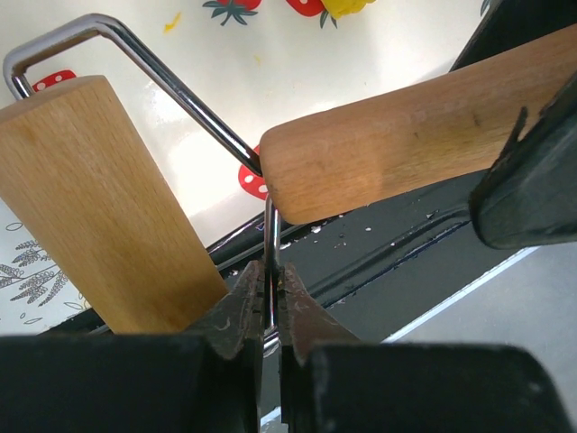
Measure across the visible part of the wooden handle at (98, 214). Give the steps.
True size ≈ 3.5 cm
Endpoints: (43, 248), (161, 177)
Size in the image = sqrt((161 - 43)^2 + (248 - 177)^2) = 138 px
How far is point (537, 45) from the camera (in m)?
0.091
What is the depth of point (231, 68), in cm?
22.3
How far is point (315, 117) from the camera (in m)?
0.101
